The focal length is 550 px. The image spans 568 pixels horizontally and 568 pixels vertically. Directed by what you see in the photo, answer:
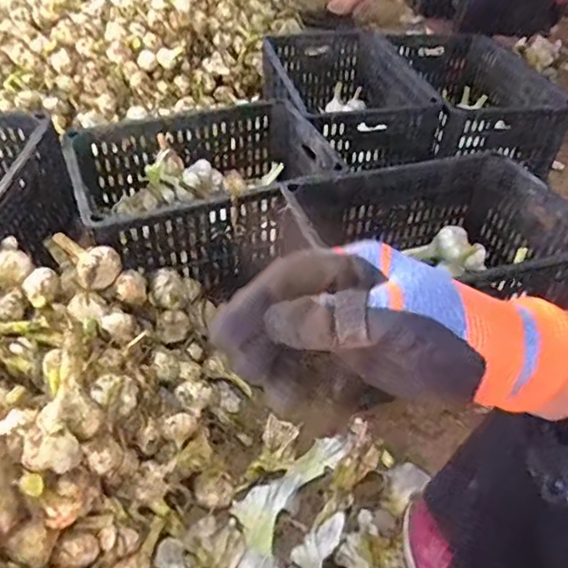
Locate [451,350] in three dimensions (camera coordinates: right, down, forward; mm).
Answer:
(76, 30, 249)

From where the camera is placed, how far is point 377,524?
0.72 meters

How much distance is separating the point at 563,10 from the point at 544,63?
0.12 meters

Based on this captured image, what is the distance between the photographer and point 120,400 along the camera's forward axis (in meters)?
0.65

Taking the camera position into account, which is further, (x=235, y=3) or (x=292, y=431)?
(x=235, y=3)

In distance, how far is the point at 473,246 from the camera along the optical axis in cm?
91.2

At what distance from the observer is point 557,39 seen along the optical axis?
1418mm

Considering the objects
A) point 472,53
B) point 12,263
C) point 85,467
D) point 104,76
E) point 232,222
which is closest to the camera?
point 85,467

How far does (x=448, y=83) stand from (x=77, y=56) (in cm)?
83.9

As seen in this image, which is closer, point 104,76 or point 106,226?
point 106,226

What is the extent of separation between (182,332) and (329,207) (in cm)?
31.3

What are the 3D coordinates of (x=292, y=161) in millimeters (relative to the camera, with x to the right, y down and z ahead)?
(17, -239, 1076)

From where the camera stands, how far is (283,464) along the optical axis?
0.76m

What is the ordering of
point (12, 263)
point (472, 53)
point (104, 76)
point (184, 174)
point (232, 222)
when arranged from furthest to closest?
point (104, 76) → point (472, 53) → point (184, 174) → point (232, 222) → point (12, 263)

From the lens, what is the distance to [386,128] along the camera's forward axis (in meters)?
1.06

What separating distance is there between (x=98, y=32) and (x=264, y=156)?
0.52 m

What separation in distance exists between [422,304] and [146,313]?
2.125 ft

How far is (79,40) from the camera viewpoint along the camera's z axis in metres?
1.23

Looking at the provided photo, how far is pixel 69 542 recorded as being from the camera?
60.9 cm

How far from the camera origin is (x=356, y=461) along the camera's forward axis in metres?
0.77

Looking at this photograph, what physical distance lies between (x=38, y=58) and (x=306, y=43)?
612mm

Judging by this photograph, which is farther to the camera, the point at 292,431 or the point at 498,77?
the point at 498,77

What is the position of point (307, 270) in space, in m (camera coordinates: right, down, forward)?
(0.012, -0.007, 0.278)
